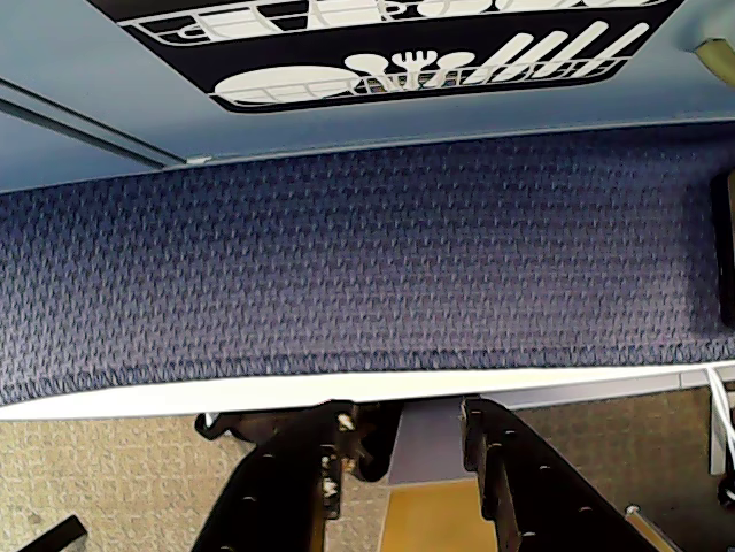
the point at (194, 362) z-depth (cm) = 35.5
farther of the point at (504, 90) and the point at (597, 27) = point at (504, 90)
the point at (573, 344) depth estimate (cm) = 35.1
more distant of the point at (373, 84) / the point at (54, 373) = point at (54, 373)
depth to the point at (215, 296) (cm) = 35.3
